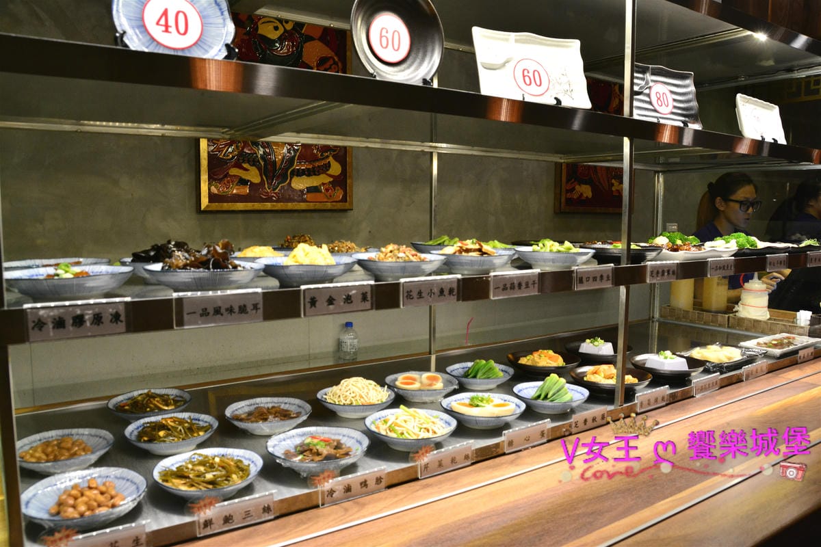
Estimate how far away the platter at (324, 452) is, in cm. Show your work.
Opposite edges: (269, 454), (369, 439)
Physical span ≈ 16.4 cm
Span in the image = √((369 - 269)² + (454 - 439)²) = 101 px
Focal length ≈ 620 px
Depth = focal length · physical span / span in the image = 620 · 16.4 / 101 = 100.7 cm
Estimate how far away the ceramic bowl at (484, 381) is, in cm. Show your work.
Opposite edges: (446, 372), (514, 372)
Physical span ≈ 16.2 cm
Span in the image = 514 - 446 = 68 px
Depth = focal length · physical span / span in the image = 620 · 16.2 / 68 = 147.7 cm
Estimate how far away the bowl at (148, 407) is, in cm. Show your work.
Opposite edges: (111, 411), (188, 393)
Physical span ≈ 15.9 cm
Span in the image = √((188 - 111)² + (411 - 393)²) = 79 px
Depth = focal length · physical span / span in the image = 620 · 15.9 / 79 = 124.8 cm
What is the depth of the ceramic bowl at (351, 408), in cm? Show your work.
Opposite edges: (316, 398), (395, 398)
Physical span ≈ 16.4 cm
Span in the image = 395 - 316 = 79 px
Depth = focal length · physical span / span in the image = 620 · 16.4 / 79 = 128.7 cm
